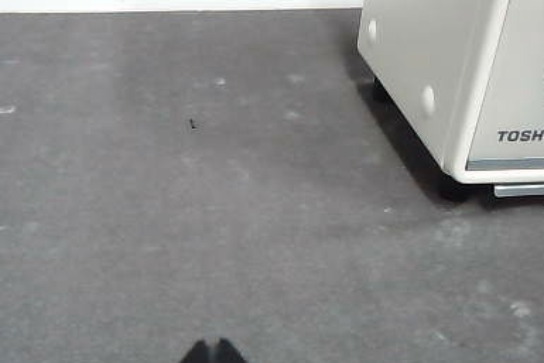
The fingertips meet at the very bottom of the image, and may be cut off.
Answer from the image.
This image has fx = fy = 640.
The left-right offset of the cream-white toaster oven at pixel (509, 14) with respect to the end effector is 14.0 cm to the right.
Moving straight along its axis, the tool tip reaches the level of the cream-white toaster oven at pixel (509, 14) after 21.7 cm.
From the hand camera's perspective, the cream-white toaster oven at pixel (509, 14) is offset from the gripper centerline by 4.7 cm up.
